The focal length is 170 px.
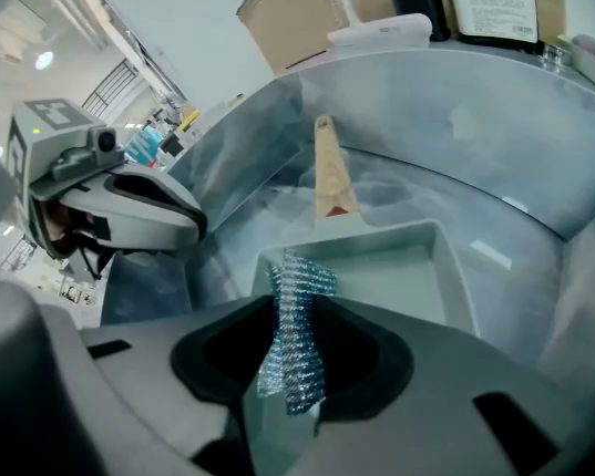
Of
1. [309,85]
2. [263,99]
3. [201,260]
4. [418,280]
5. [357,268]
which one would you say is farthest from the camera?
[201,260]

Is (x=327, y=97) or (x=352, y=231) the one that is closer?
(x=352, y=231)

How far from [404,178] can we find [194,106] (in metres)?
2.262

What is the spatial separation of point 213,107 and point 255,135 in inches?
34.38

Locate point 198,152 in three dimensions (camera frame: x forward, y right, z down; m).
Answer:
(0.197, -0.141, -0.118)

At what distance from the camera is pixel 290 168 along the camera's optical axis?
10.93 inches

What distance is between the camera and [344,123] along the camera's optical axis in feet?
0.637

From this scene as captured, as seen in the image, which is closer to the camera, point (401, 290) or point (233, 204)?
point (401, 290)

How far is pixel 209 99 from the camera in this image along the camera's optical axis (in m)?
0.890

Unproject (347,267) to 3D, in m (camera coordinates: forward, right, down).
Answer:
(0.152, 0.046, 0.028)

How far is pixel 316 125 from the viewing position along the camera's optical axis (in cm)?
19.4

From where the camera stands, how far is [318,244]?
141mm

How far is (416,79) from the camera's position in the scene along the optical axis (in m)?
0.084

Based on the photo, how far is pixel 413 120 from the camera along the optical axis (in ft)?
0.396

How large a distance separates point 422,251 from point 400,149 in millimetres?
125

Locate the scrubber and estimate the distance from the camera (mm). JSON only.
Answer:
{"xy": [296, 316], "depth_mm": 104}

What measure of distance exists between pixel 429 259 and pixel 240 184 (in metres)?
0.274

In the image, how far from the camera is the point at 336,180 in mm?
147
